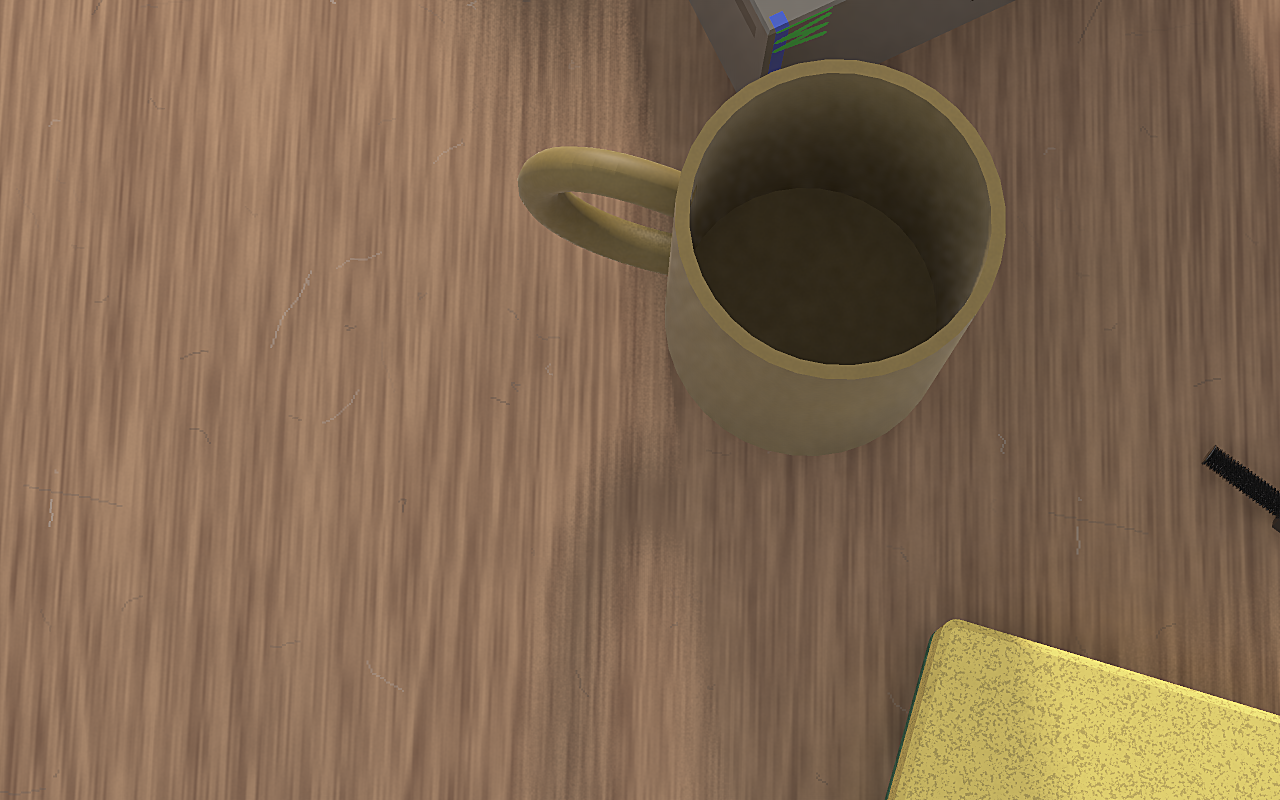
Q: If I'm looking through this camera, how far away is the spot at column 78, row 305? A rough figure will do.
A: 60 centimetres.
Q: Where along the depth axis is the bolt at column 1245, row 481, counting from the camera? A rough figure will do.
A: 58 centimetres.
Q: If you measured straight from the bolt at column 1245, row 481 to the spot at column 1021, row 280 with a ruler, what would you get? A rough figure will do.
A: 7 centimetres.
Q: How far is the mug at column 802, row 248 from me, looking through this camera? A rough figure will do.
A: 60 centimetres.
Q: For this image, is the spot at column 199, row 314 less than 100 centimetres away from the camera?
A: Yes.
